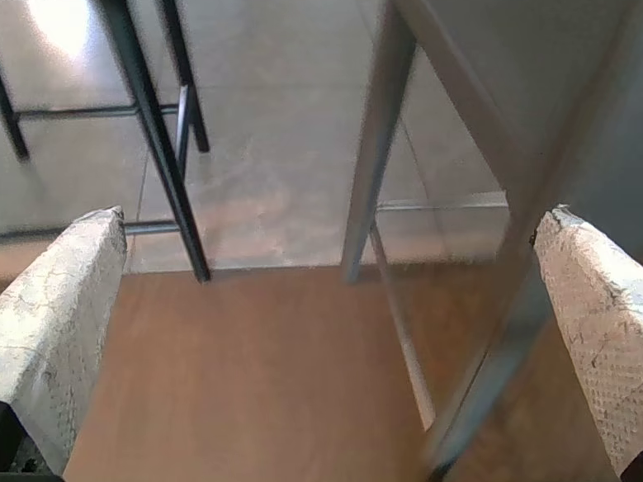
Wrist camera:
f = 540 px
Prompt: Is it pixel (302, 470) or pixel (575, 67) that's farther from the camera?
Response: Pixel (302, 470).

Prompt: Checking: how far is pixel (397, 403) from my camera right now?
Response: 84.9 centimeters.

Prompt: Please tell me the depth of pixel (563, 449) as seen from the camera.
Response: 82.8 centimeters.

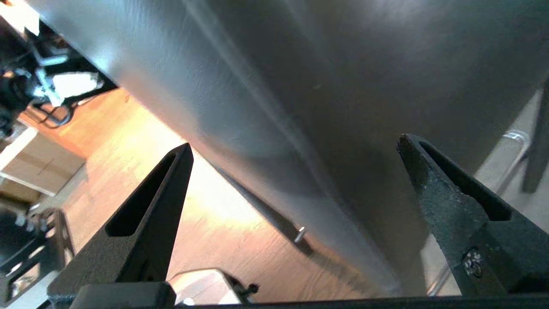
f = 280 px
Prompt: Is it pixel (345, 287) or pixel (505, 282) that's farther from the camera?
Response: Pixel (345, 287).

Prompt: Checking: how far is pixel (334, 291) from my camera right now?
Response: 69.9 centimeters.

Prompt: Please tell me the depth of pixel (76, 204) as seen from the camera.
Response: 182.4 centimeters.

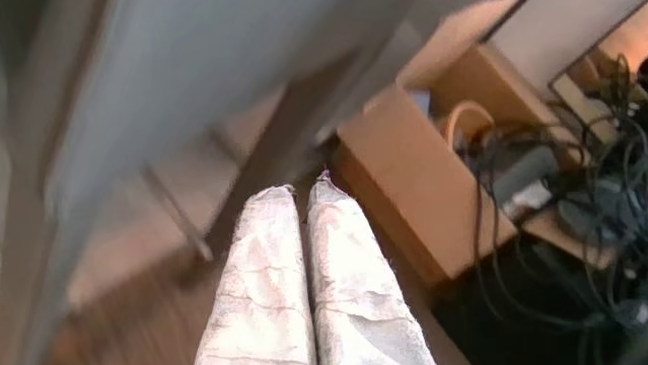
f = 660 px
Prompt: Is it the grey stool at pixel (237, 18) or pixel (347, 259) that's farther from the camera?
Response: The grey stool at pixel (237, 18).

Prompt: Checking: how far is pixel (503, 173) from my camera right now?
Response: 111.1 centimeters.

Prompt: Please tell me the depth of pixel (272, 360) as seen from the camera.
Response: 8.6 centimeters.

